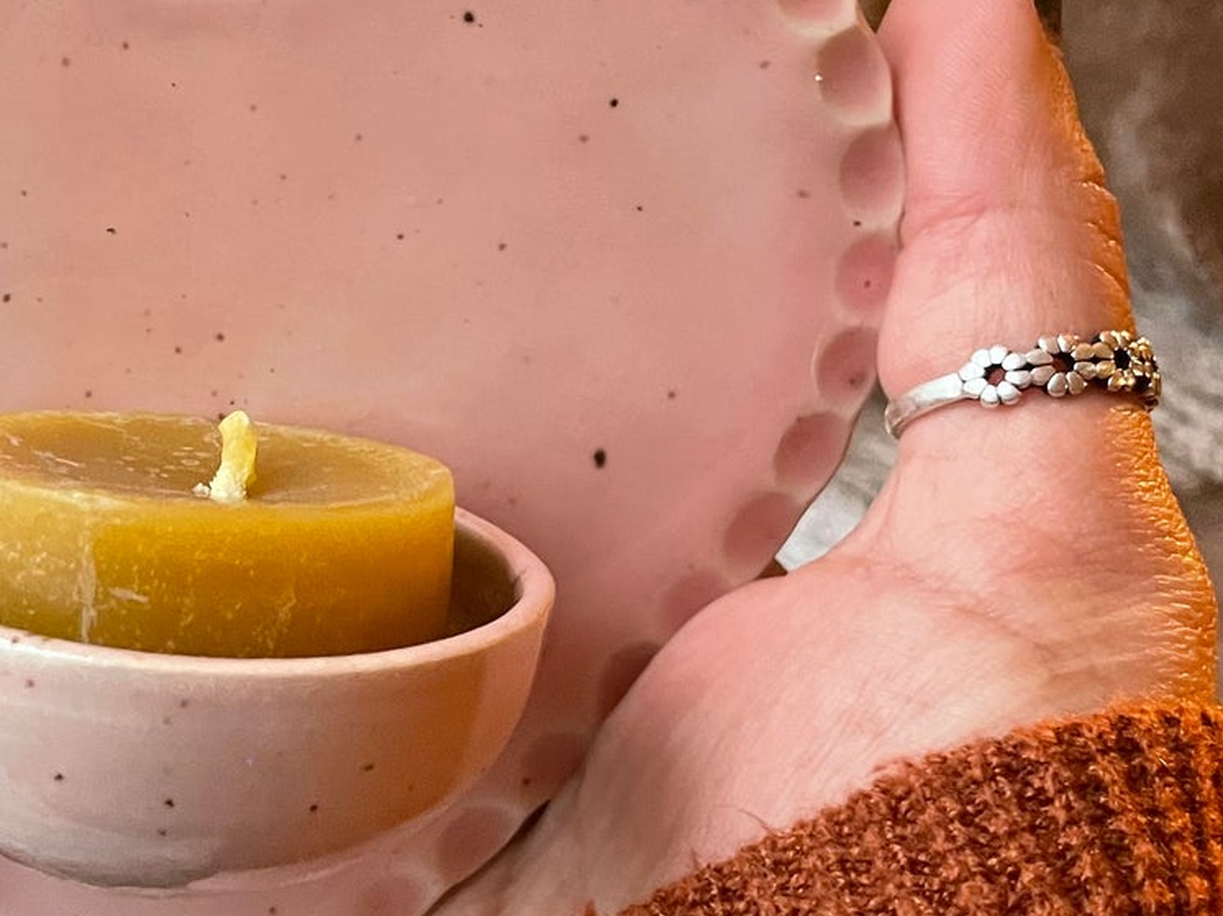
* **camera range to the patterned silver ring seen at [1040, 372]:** 23.5 centimetres
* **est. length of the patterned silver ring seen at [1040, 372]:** 2.1 centimetres
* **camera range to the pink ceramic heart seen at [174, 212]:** 23.7 centimetres
